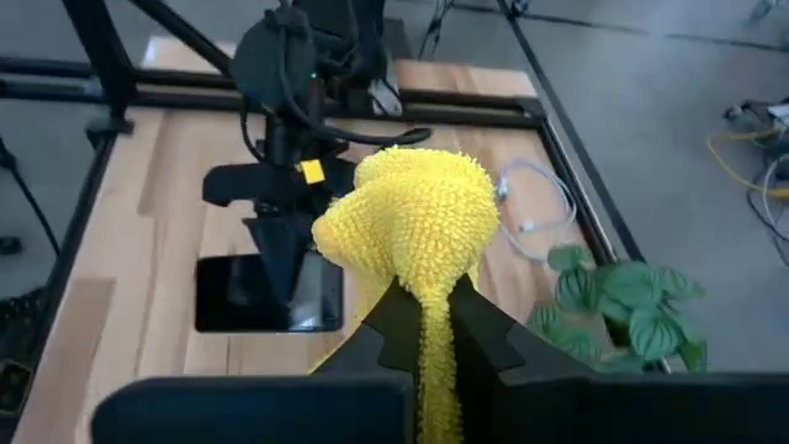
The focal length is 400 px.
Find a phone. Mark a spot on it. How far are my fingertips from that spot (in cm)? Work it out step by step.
Where the fingertips would meet: at (429, 292), depth ≈ 10.9 cm
Phone: at (237, 308), depth ≈ 49.1 cm
Ahead = object depth − fingertip depth = 49.1 − 10.9 = 38.2 cm
Right of the fingertips ≈ -20.0 cm
Down from the fingertips ≈ 8.6 cm
Straight-line distance = √(ahead² + right² + down²) = √(38.2² + (-20.0)² + 8.6²) = 44.0 cm
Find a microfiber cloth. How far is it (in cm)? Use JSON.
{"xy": [407, 230], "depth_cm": 9.8}
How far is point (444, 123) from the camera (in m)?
0.767
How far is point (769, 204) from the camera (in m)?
2.279
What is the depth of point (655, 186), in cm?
214.5
